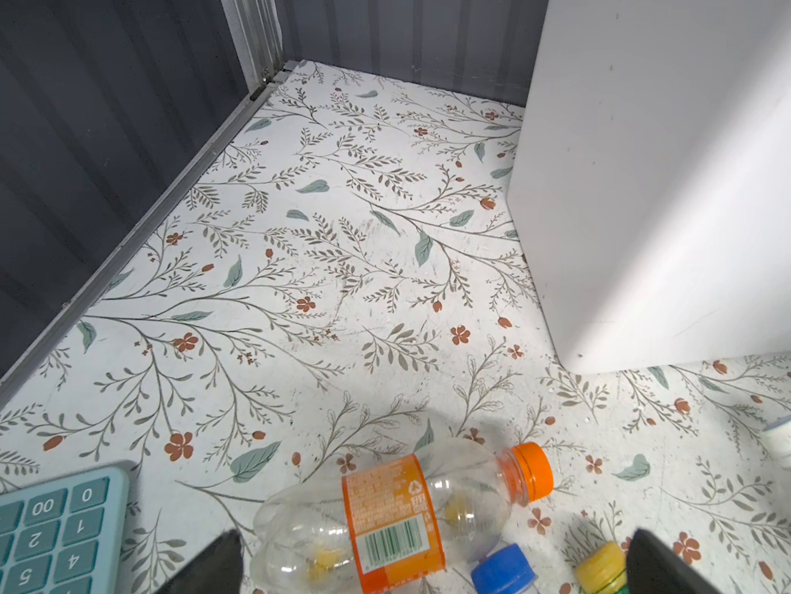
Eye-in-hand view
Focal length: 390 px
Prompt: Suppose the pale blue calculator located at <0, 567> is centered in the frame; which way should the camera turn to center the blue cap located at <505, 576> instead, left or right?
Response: Right

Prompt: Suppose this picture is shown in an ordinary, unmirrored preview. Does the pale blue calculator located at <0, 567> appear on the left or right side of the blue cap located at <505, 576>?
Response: Left

